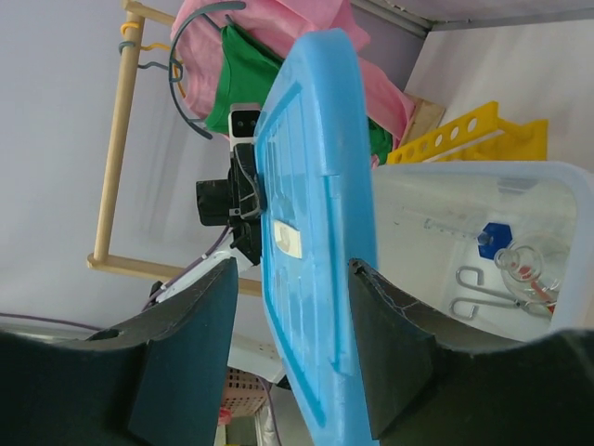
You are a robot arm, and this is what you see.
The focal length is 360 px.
How far is the surface at (160, 283) from me, looking through this camera?
[A] 14 in [B] 27 in [C] 7 in [D] 4 in

B

How far is the surface at (255, 302) from me, looking through this camera?
[A] 43 in [B] 157 in [C] 82 in

A

How far is the surface at (141, 308) from me, looking through this camera?
[A] 40 in [B] 84 in

A

